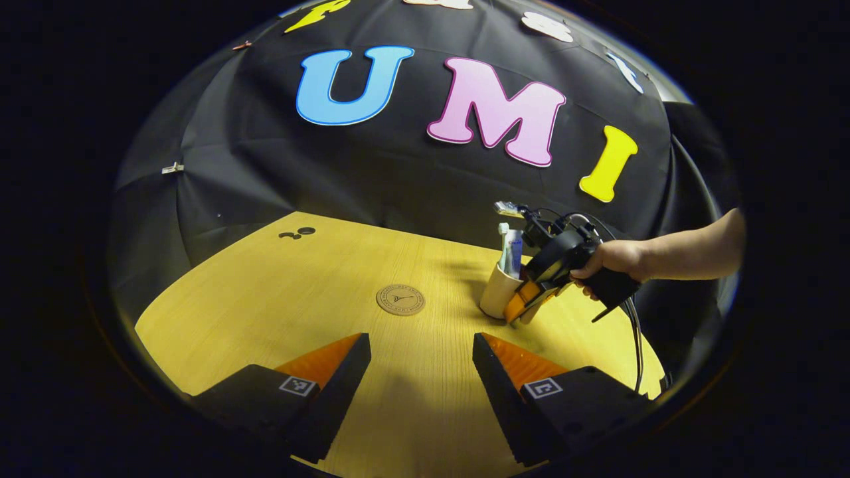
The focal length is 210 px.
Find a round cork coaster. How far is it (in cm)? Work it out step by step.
Position in the image: (400, 299)
Endpoints: (375, 297), (425, 302)
Size in pixels = sqrt((425 - 375)^2 + (302 - 297)^2) = 50 px
Real size: about 8.7 cm
Distance = focal length * real size / size in pixels = 210 * 8.7 / 50 = 36.5 cm
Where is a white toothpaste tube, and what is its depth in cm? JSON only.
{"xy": [514, 255], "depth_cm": 32.9}
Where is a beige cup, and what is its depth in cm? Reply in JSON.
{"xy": [495, 295], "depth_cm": 35.1}
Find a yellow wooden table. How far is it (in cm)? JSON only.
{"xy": [265, 299], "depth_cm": 26.5}
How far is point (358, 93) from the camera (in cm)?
38.5
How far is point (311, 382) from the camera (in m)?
0.070
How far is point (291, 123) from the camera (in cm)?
41.9
